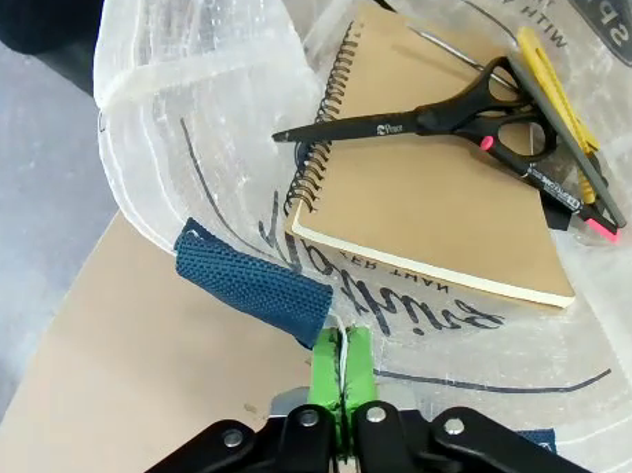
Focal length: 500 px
Question: navy strap visible?
Answer: Yes

Question: What distance is the surface at (521, 315) from the camera at? Round it. Reply in plain English.
Answer: Somewhere near 9 inches.

